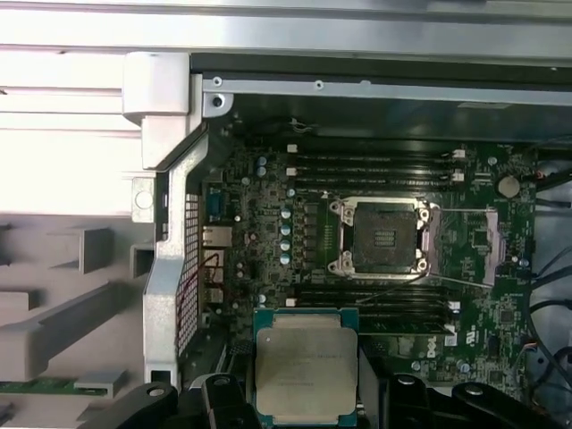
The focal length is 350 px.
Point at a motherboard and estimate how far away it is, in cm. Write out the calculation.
Location: (407, 232)
Edge pixels: (202, 245), (530, 271)
Apparent size = √((530 − 202)² + (271 − 245)²) = 329 px
Real size ≈ 30.6 cm
Depth = focal length × real size ÷ apparent size = 350 × 30.6 ÷ 329 = 32.6 cm
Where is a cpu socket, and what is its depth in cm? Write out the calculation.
Location: (384, 230)
Edge pixels: (339, 237), (428, 239)
Apparent size = √((428 − 339)² + (239 − 237)²) = 89 px
Real size ≈ 8.2 cm
Depth = focal length × real size ÷ apparent size = 350 × 8.2 ÷ 89 = 32.2 cm
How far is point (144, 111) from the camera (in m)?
0.17
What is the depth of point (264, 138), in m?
0.33
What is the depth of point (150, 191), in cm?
19.0
